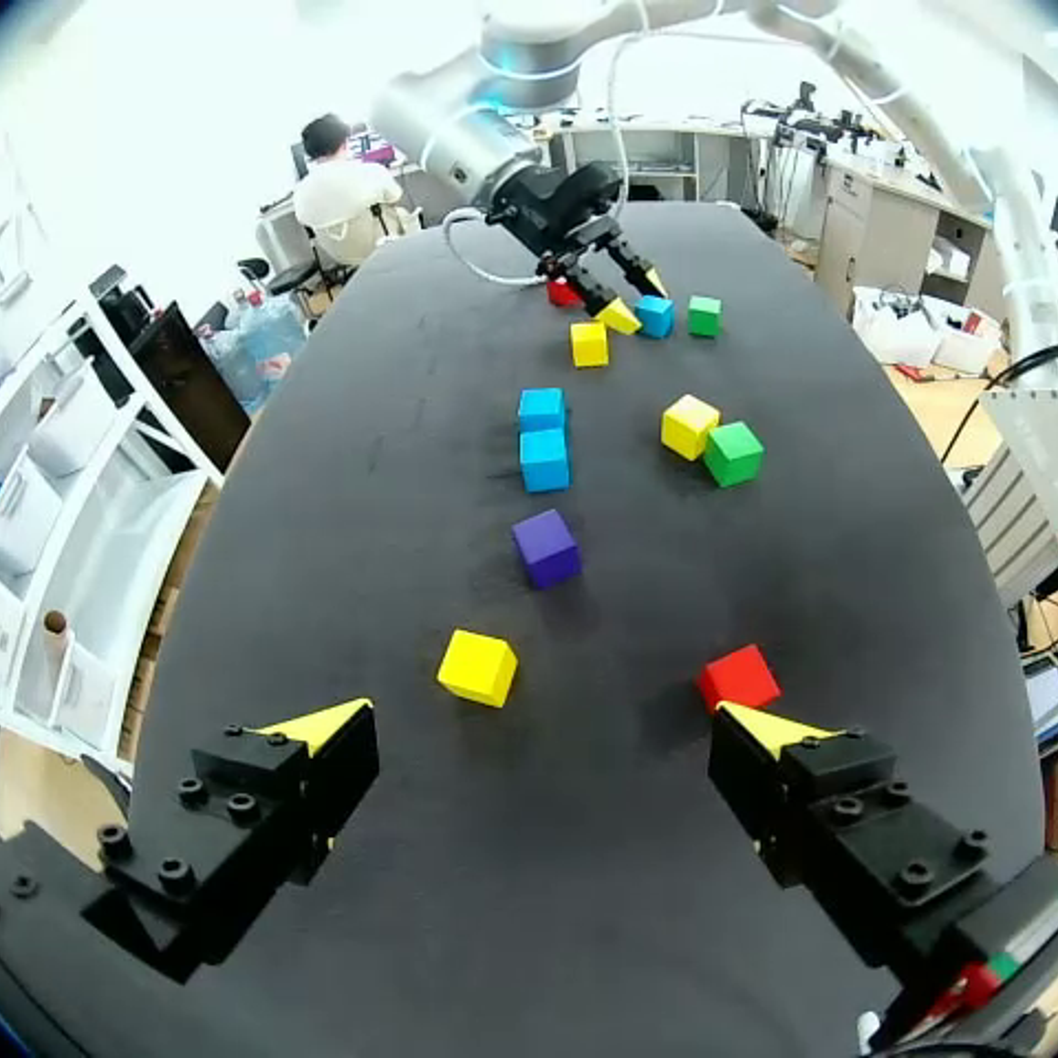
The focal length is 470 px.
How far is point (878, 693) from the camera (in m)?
0.211
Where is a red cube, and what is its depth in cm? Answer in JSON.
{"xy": [737, 677], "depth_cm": 20.8}
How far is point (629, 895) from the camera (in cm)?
17.8
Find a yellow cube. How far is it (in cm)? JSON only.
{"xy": [479, 666], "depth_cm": 23.0}
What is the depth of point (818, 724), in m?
0.210
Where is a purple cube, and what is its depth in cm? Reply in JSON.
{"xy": [547, 545], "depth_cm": 26.6}
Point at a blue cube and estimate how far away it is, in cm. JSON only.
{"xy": [543, 446], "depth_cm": 31.0}
